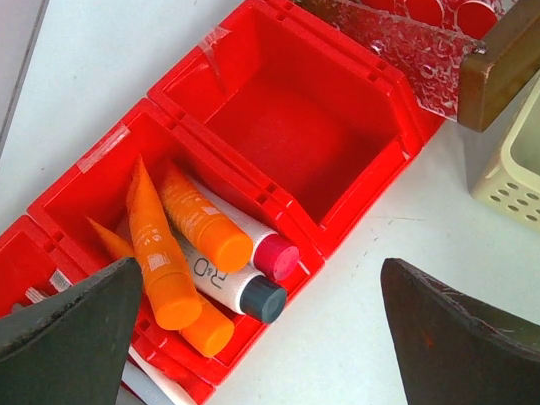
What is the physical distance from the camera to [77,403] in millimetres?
98

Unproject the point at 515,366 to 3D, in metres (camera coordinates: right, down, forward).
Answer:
(0.040, 0.027, 0.069)

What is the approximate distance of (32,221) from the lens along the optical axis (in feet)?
1.002

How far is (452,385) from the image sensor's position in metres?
0.092

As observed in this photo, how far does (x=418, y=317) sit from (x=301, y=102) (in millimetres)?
312

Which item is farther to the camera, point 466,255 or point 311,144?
point 311,144

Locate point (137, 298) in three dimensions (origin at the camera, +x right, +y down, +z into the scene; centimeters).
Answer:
(-4.5, 3.2, 14.4)

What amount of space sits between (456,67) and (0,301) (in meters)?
0.367

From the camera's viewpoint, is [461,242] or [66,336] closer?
[66,336]

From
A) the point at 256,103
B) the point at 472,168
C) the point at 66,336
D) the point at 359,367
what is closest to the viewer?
the point at 66,336

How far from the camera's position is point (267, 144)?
38.8cm

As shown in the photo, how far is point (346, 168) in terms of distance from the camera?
14.77 inches

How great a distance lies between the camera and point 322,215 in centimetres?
36.4

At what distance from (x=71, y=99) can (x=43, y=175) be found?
0.083 metres

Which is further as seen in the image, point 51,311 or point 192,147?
point 192,147

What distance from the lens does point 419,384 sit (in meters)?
0.112

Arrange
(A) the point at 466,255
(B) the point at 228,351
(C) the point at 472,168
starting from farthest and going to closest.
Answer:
1. (C) the point at 472,168
2. (A) the point at 466,255
3. (B) the point at 228,351

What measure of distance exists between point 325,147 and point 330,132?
15mm

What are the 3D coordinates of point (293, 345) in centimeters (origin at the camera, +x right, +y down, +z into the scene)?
(1.8, 11.3, 33.6)

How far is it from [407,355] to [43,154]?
39.6 cm

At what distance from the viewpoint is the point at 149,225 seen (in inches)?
11.42

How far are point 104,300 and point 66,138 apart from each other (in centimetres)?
34.8

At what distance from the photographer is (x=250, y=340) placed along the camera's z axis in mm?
300
